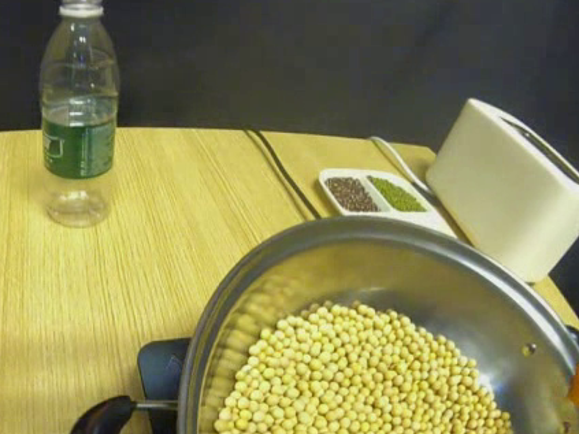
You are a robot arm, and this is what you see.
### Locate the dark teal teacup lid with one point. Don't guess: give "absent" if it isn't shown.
absent

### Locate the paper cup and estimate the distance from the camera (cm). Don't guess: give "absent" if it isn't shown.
absent

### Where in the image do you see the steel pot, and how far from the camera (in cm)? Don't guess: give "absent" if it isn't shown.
(327, 271), 28.2 cm

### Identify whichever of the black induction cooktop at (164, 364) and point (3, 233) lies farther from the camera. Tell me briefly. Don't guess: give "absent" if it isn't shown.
It would be point (3, 233).

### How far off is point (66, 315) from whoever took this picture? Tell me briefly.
Maybe 25.8 cm.

